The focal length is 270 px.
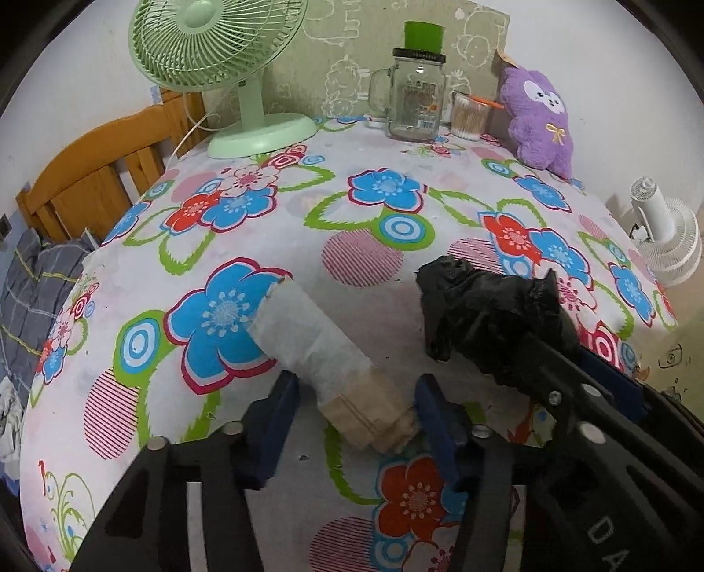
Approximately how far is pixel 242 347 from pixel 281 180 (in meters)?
0.184

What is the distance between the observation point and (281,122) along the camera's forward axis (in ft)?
1.064

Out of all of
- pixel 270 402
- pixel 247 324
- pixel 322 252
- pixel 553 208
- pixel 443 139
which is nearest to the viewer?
pixel 270 402

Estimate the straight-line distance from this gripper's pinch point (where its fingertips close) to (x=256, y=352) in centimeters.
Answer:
5.2

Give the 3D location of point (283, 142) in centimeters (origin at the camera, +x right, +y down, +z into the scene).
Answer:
(-9.5, -21.9, 30.3)

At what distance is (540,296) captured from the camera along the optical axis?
3.63 inches

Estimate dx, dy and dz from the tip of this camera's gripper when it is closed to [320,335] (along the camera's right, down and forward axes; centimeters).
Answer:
(-1.5, -2.3, -1.6)

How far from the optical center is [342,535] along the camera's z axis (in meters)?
0.083

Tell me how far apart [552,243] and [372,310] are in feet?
0.621

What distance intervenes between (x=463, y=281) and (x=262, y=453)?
0.334 ft

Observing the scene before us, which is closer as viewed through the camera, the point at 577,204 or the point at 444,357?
the point at 444,357

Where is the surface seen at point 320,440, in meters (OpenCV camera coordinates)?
(-0.015, 0.059, 0.109)

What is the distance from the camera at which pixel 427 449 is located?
0.106m

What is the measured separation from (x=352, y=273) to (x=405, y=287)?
3.4cm

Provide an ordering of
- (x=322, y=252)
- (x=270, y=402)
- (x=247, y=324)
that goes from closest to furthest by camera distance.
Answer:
(x=270, y=402) → (x=247, y=324) → (x=322, y=252)

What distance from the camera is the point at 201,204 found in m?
0.224

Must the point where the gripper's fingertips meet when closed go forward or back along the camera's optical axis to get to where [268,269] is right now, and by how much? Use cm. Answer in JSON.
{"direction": "forward", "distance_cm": 3.8}

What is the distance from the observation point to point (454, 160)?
289 mm

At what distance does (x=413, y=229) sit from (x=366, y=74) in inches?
14.71

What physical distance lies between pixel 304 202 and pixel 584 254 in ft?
0.899

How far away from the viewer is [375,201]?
8.57 inches

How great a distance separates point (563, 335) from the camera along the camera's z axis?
3.67 inches

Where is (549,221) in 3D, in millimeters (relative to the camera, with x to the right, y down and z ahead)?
(205, -90, 220)

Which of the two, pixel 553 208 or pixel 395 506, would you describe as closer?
pixel 395 506

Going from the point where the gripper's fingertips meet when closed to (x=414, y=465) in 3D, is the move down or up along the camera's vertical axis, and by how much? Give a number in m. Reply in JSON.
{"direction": "down", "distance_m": 0.034}

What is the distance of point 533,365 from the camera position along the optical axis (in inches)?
3.22

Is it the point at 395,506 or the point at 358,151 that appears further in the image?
the point at 358,151
